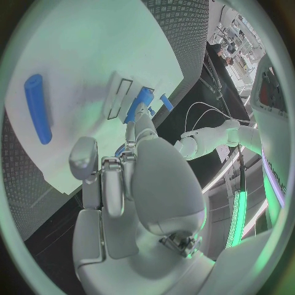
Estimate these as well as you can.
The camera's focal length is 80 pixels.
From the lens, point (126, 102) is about 11.1 centimetres away.
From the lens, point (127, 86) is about 8.9 centimetres away.
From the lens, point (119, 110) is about 11.5 centimetres away.
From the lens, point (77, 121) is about 8.1 centimetres away.
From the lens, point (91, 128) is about 11.0 centimetres away.
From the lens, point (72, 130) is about 8.1 centimetres away.
